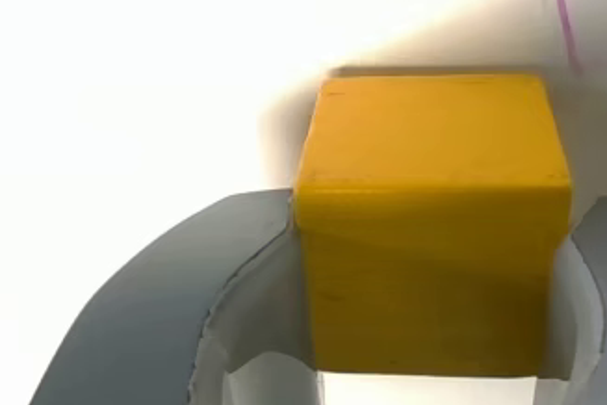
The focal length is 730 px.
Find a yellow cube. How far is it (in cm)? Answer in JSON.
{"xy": [431, 222], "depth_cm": 10.1}
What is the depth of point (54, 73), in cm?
15.3
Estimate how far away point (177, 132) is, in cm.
15.8
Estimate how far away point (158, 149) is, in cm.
16.2
